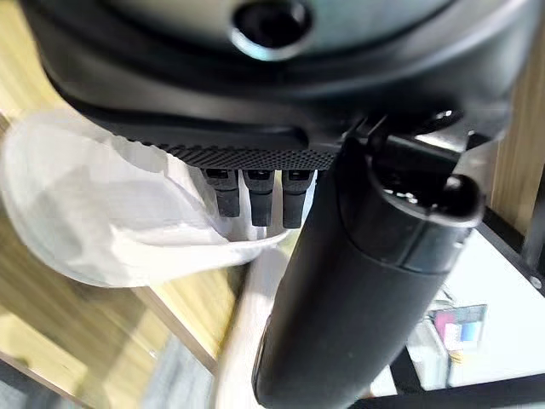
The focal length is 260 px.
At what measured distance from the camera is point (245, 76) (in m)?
0.043

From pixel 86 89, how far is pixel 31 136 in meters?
0.120

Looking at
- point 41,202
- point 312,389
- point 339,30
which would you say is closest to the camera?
point 339,30

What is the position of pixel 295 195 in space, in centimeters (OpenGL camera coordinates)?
(0.6, 1.2, -15.5)

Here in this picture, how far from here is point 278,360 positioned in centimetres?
7.8

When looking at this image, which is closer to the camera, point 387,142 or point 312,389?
point 387,142

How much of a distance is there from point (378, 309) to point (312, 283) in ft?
0.049

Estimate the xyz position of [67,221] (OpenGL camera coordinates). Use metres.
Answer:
(-0.107, -0.003, -0.128)

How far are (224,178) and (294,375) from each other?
9.0 cm

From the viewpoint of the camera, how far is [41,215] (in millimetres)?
124

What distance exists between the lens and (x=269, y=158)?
0.259 feet

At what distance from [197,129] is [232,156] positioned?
27 mm

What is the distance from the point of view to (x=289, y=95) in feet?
0.147

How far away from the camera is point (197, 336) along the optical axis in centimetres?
19.2

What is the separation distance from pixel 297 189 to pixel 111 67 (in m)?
0.112

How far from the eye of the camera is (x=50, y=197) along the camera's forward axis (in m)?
0.126

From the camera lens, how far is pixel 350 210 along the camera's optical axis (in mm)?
49

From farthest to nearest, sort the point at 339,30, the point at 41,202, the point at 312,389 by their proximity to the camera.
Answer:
1. the point at 41,202
2. the point at 312,389
3. the point at 339,30

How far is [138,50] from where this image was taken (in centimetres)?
4.1

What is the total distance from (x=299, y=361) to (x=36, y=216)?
0.456 feet

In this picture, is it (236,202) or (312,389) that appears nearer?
(312,389)

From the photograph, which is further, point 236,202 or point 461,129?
point 236,202

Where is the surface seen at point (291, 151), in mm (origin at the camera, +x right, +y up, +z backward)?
(2, 16, -65)
